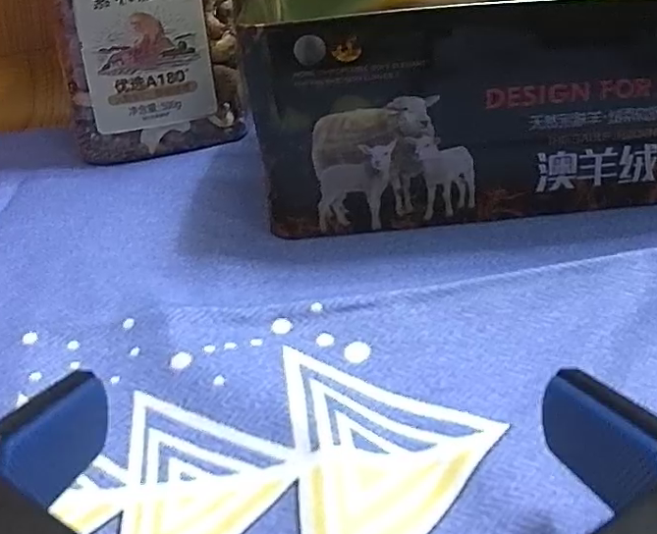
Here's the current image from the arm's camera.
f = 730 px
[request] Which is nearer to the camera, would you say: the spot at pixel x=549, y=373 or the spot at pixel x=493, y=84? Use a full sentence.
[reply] The nearer to the camera, of the spot at pixel x=549, y=373 and the spot at pixel x=493, y=84, is the spot at pixel x=549, y=373.
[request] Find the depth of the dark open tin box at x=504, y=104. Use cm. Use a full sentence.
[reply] The distance between the lens and the dark open tin box at x=504, y=104 is 24.7 cm.
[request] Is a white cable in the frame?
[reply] No
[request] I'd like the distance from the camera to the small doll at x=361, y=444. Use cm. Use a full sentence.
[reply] I can't tell, because I don't see any small doll.
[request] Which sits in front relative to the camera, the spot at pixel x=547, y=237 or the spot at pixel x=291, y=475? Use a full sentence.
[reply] Between the spot at pixel x=547, y=237 and the spot at pixel x=291, y=475, the one that comes first in depth is the spot at pixel x=291, y=475.
